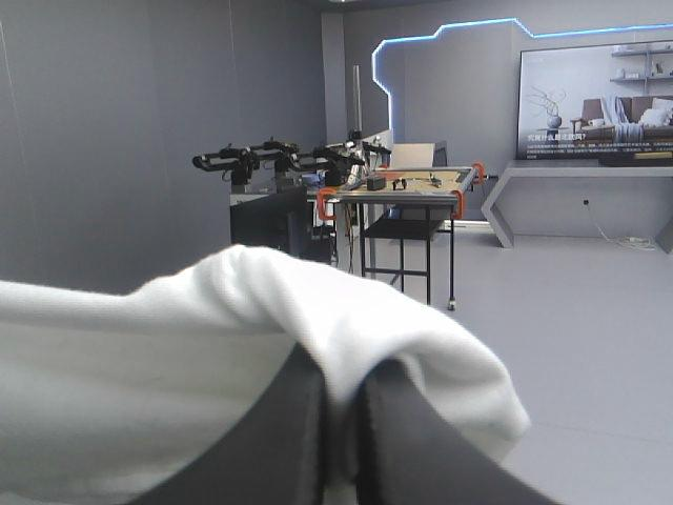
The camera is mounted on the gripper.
Query: What's the range from the camera to the surface at (513, 20) in metres? Digits only.
Result: 5.02
Query: What is the Euclidean distance between the surface at (544, 156) and the surface at (513, 20) in metres? Digits only.
Result: 1.33
Query: From the viewpoint of this shot, is the surface at (402, 482) under 0.03m away? Yes or no?
Result: No
Query: how far apart the surface at (167, 85) and the surface at (32, 189)
Report lengths in metres. Digits only.
Result: 1.23
Query: please estimate depth for the surface at (634, 46)
Report lengths in metres. Digits only.
Result: 4.66
Query: camera to the surface at (487, 155) distance pls
Report lengths in metres. Digits only.
Result: 5.34
Query: What's the straight distance from the surface at (487, 155) over to the surface at (402, 482) in metres? Digits only.
Result: 5.55
Query: Could you estimate how much farther the surface at (167, 85) is from the camera than the surface at (32, 189) in metres? Digits only.
Result: 0.91
